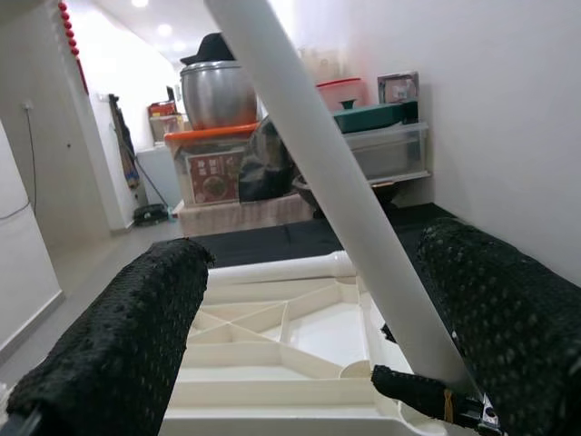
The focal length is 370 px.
nearer item, the spot at pixel (176,327) vs the steel pot near (218,92) ... spot at pixel (176,327)
nearer item, the spot at pixel (355,185) vs the spot at pixel (160,325) ... spot at pixel (160,325)
nearer item, the spot at pixel (323,375) vs the spot at pixel (108,357) ... spot at pixel (108,357)
nearer item, the spot at pixel (254,165) vs the spot at pixel (147,354) ... spot at pixel (147,354)
